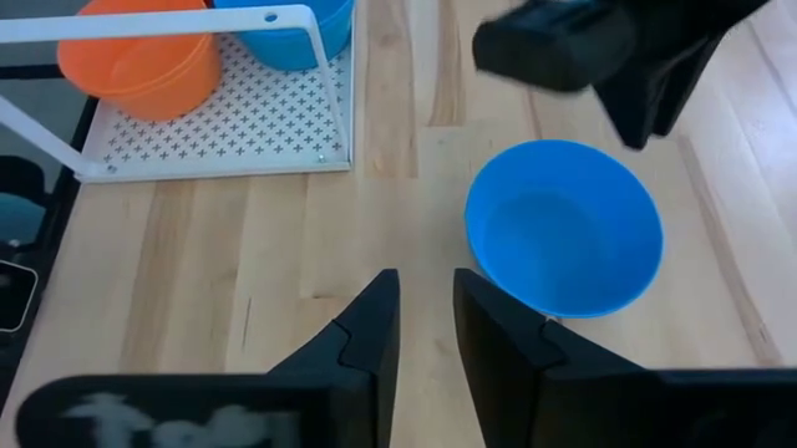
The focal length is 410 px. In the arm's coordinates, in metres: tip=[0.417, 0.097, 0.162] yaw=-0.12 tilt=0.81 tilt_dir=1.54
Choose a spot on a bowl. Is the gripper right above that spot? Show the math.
Bowl: at (563, 230)
Where the gripper would land: (437, 364)
Offset right in the picture ≈ 0.095 m
Offset up in the picture ≈ 0.092 m
Picture right, in the arm's axes = (cos(yaw), sin(yaw)) = (cos(-0.12), sin(-0.12)) = (0.993, -0.120)
Picture up, in the arm's axes = (-sin(yaw), cos(yaw)) = (0.120, 0.993)
Move = offset right × picture right + offset up × picture up = 0.095 × (0.993, -0.120) + 0.092 × (0.120, 0.993) = (0.105, 0.080) m
Goal = tip + move = (0.417, 0.097) + (0.105, 0.080) = (0.522, 0.177) m
Length of the move = √(0.105² + 0.080²) = 0.132 m
Lined up (within 0.02 m)? 0.132 ≥ 0.02, so no
